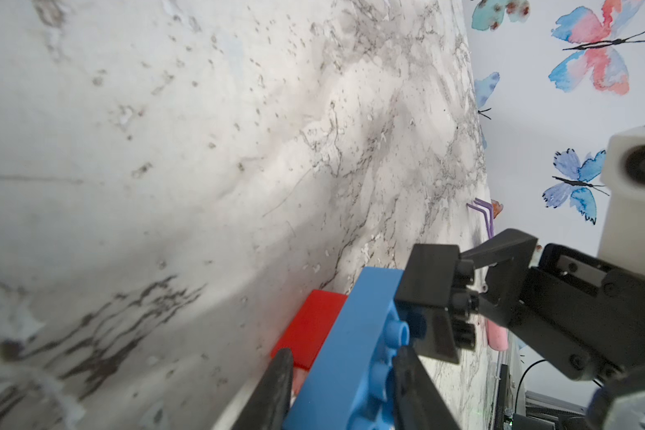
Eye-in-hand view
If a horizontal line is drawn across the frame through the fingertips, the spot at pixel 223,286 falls above it.
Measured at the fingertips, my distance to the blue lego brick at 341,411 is 2 centimeters.
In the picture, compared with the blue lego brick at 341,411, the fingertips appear higher.
